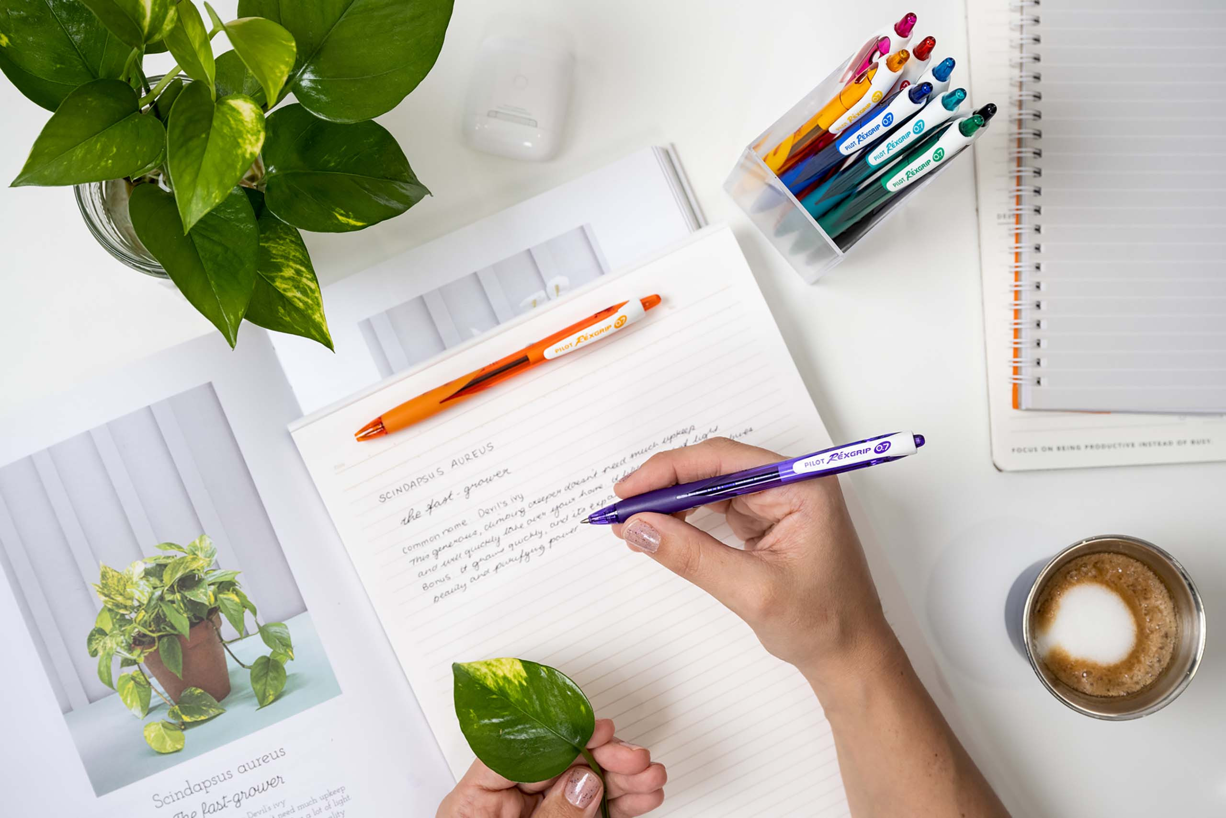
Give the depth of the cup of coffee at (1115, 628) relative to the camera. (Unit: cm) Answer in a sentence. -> Seen from the camera, the cup of coffee at (1115, 628) lies at a depth of 38.4 centimetres.
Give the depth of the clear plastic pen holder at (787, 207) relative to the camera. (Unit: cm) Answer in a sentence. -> Seen from the camera, the clear plastic pen holder at (787, 207) lies at a depth of 37.6 centimetres.
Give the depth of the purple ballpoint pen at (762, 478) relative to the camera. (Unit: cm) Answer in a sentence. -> Seen from the camera, the purple ballpoint pen at (762, 478) lies at a depth of 34.0 centimetres.
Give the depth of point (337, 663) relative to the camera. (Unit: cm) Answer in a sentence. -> Seen from the camera, point (337, 663) lies at a depth of 39.0 centimetres.
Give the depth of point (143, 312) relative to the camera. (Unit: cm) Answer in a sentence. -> Seen from the camera, point (143, 312) lies at a depth of 40.0 centimetres.
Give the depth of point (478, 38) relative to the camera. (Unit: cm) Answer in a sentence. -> Seen from the camera, point (478, 38) lies at a depth of 40.3 centimetres.
